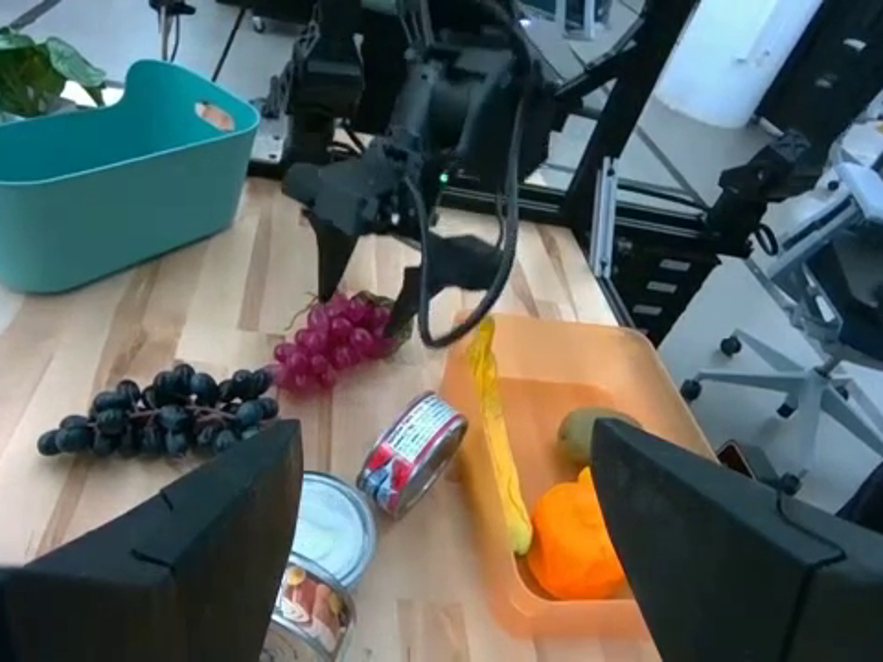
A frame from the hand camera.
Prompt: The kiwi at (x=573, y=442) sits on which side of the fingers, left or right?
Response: Right.

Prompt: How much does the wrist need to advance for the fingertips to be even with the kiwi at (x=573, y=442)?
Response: Approx. 0.337 m.

